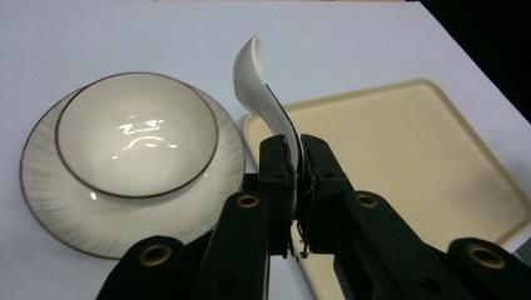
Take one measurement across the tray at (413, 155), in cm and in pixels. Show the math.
True span ≈ 28.2 cm
Edges: (350, 93), (504, 243)
Span in the image = √((504 − 350)² + (243 − 93)²) = 215 px
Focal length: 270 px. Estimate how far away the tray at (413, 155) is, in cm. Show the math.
Depth = focal length × true span / span in the image = 270 × 28.2 / 215 = 35.4 cm
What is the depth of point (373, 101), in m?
0.406
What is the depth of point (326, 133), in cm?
34.8
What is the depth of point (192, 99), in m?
0.238
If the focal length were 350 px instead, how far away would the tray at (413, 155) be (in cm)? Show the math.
Depth = focal length × true span / span in the image = 350 × 28.2 / 215 = 45.9 cm
